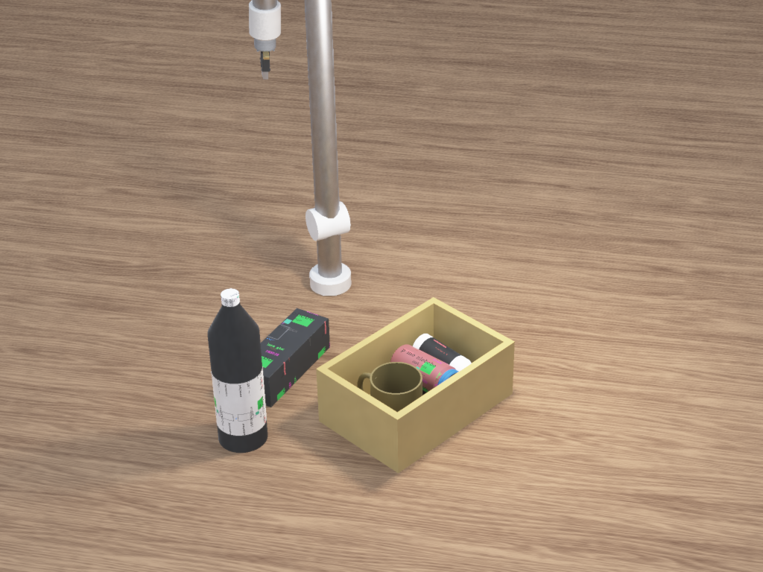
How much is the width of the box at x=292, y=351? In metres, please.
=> 0.10
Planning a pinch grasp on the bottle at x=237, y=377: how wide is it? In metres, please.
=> 0.08
